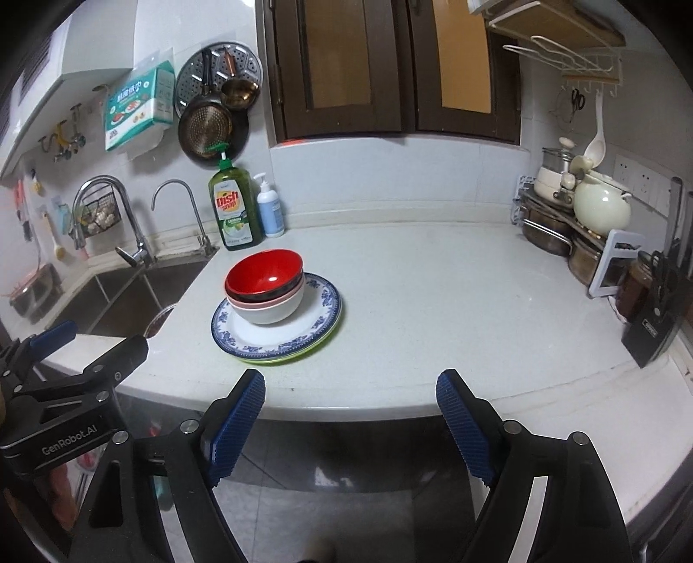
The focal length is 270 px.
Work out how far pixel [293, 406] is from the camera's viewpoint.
30 centimetres

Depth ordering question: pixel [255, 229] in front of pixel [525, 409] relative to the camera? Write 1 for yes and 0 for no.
0

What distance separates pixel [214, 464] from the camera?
6 centimetres

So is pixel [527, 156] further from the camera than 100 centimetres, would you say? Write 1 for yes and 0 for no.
0

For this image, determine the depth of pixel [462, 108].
58 centimetres

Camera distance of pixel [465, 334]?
37 centimetres

